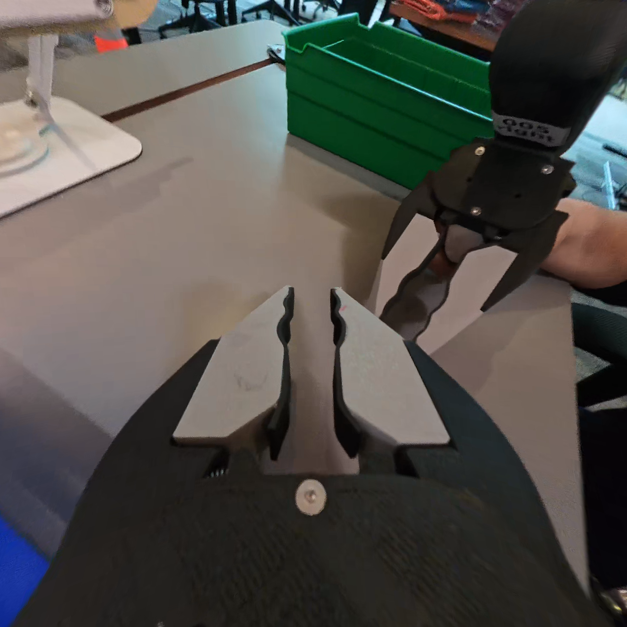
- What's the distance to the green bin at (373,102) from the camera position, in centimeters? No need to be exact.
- 30 cm
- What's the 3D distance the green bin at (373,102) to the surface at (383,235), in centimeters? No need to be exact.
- 15 cm
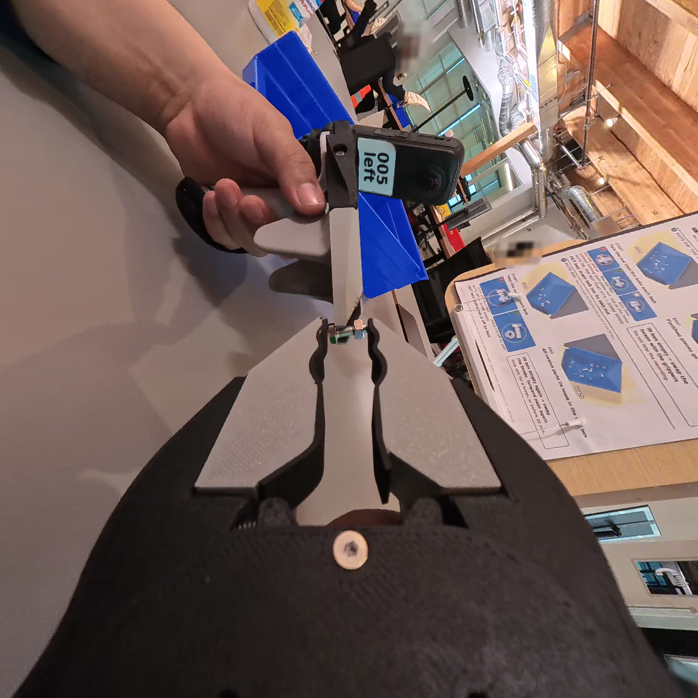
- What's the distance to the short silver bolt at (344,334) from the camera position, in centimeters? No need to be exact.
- 15 cm
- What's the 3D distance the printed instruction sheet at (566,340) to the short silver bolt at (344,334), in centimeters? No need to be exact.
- 39 cm
